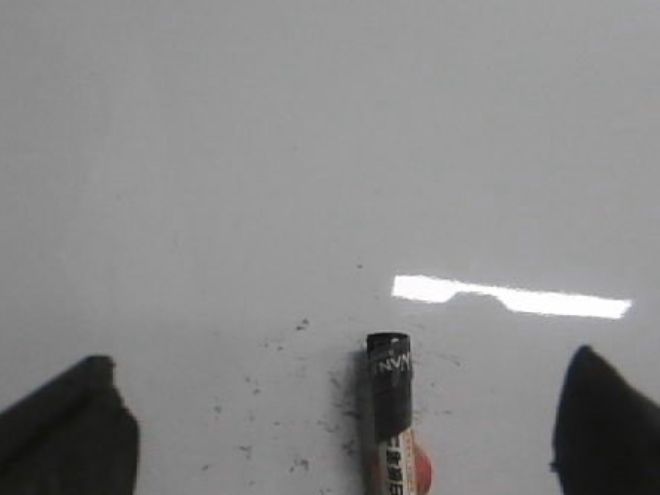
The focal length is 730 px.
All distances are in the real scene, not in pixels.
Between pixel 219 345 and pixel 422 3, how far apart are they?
0.700 ft

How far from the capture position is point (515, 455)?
37.0 centimetres

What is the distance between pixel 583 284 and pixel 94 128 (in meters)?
0.272

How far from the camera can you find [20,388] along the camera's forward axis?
38.8 centimetres

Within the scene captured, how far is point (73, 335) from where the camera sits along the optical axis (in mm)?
389

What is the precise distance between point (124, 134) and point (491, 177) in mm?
198

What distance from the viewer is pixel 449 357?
37.7 cm

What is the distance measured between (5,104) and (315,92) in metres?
0.167

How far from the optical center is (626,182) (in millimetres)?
383

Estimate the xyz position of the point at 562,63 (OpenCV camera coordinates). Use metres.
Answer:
(0.125, -0.099, 0.390)

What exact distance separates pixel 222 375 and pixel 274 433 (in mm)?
40

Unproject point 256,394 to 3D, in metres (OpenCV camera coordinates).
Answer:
(-0.038, 0.076, 0.381)

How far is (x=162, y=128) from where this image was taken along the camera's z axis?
0.395m

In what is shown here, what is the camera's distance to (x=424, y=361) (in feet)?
1.239

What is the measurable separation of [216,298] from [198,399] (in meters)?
0.053

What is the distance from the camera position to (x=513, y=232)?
38.3cm

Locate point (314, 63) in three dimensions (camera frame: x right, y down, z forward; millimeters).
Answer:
(-8, -99, 394)

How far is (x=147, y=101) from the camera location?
39.6 cm
